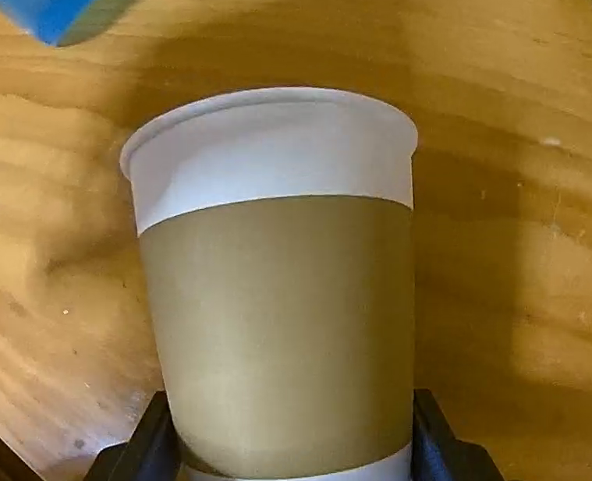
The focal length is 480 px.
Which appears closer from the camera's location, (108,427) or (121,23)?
(108,427)

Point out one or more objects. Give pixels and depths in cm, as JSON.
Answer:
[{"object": "sleeved cup", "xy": [278, 318], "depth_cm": 8.3}, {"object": "counter", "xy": [559, 390], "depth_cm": 11.4}]

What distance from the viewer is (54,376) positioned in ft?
0.54

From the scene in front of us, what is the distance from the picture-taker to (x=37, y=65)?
0.725ft

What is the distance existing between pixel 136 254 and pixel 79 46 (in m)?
0.13

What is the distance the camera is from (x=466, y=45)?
150 millimetres

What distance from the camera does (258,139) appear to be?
84mm

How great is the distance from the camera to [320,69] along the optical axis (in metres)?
0.16

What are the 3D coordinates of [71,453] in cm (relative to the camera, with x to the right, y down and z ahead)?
(-8.5, 7.8, 15.3)

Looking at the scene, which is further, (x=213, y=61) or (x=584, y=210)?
(x=213, y=61)

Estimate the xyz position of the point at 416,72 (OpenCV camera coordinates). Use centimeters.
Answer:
(4.1, -5.7, 15.3)

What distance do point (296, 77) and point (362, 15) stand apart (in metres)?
0.04

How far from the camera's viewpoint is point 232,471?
0.09m

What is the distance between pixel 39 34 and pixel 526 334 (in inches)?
9.71

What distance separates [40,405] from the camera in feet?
0.53

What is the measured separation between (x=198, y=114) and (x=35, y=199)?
144 mm

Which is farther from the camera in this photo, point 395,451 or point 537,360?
point 537,360

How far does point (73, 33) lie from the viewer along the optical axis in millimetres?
218
